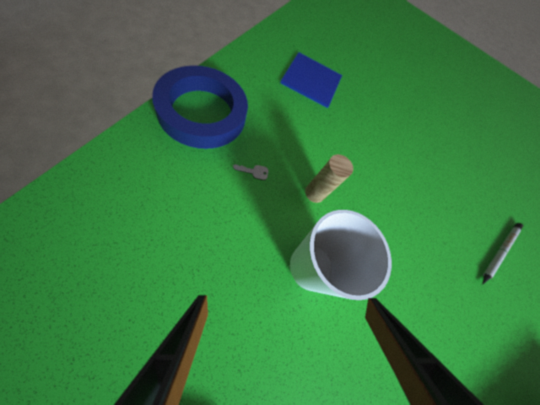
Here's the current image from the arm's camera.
how far do I still have to push forward to be even with the cylinder

0.164 m.

how far do I still have to push forward to be even with the roll of tape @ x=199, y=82

0.262 m.

how far do I still have to push forward to be even with the key

0.209 m.

how far do I still have to push forward to be even with the cup

0.142 m.

